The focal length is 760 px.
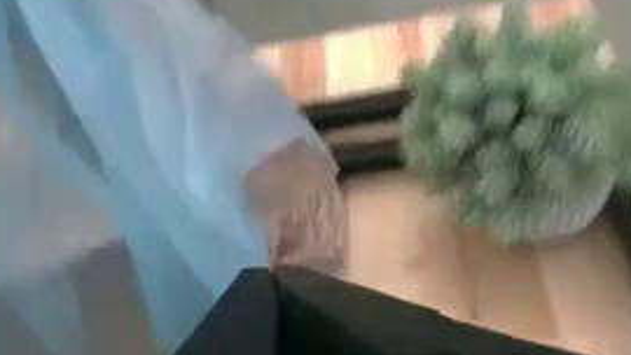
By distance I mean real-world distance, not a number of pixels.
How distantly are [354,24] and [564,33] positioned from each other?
1.568 metres

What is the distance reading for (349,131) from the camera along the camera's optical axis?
63.0cm

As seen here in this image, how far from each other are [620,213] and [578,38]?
0.432 feet

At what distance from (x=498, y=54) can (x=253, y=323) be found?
410 mm

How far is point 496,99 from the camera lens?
45.9cm

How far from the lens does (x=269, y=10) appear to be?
2118 millimetres

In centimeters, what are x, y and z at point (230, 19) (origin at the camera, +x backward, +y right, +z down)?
(-212.1, -24.7, -44.6)

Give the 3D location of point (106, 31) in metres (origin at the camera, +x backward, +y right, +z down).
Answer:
(-0.165, -0.047, -0.033)

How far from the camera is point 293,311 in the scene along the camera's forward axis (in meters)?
0.092

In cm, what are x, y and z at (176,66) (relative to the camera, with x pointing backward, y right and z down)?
(-16.2, -3.1, -2.4)

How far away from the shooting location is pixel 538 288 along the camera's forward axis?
1.686 ft

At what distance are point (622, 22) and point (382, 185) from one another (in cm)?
142.9

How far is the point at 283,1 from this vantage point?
2131 mm

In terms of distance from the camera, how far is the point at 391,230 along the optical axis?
56.7cm

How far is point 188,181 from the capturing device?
157 millimetres

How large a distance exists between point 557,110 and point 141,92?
1.086ft

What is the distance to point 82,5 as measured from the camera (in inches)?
6.58
